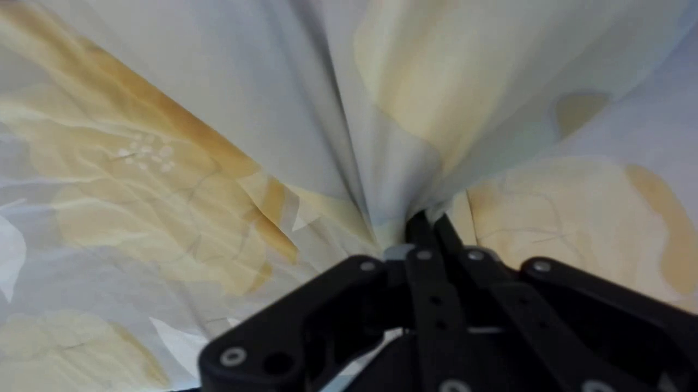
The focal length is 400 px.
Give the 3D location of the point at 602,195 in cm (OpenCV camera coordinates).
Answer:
(26.5, -0.2, 42.3)

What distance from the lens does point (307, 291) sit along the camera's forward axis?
10.8 centimetres

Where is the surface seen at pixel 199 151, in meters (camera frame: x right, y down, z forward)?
(-0.194, -0.060, 0.511)

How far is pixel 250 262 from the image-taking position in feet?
1.84

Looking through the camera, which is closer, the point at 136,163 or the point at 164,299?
the point at 136,163

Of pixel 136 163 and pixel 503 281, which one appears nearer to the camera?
pixel 503 281

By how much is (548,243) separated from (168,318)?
0.56 meters

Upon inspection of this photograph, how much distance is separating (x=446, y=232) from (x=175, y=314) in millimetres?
600

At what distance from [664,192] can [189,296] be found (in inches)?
24.45

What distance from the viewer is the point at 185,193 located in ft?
1.78

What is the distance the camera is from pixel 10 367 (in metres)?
0.77

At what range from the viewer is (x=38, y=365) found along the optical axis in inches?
29.48

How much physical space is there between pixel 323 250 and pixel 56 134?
397 millimetres

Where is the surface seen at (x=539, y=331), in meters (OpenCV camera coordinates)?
(0.040, 0.029, 0.086)

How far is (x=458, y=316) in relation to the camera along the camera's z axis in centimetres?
9.2

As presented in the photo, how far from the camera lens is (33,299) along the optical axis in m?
0.68

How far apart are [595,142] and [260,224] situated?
1.314 ft

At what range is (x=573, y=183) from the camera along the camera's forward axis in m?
0.42

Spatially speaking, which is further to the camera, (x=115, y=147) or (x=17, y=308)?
(x=17, y=308)

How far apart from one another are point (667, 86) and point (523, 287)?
390mm

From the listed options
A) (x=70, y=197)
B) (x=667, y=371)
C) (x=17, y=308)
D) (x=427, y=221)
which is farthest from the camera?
(x=17, y=308)

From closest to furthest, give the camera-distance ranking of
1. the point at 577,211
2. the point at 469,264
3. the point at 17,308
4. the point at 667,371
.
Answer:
the point at 667,371 < the point at 469,264 < the point at 577,211 < the point at 17,308

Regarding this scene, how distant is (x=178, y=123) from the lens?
493mm
